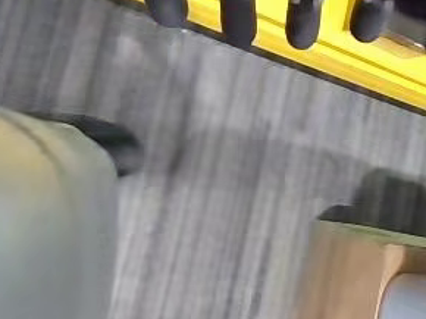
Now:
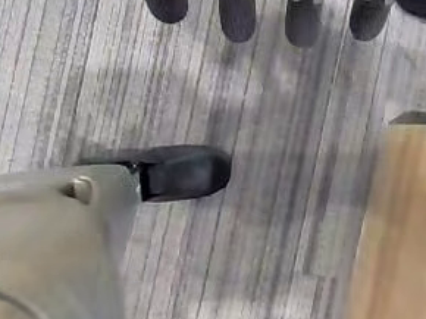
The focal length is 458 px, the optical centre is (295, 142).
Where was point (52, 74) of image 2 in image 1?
out of view
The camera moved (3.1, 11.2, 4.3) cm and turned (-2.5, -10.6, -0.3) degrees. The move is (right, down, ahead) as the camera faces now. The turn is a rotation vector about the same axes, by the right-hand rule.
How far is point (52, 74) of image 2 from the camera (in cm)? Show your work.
Same point in image 1: out of view, so can't triangulate
Depth ≈ 55.4 cm
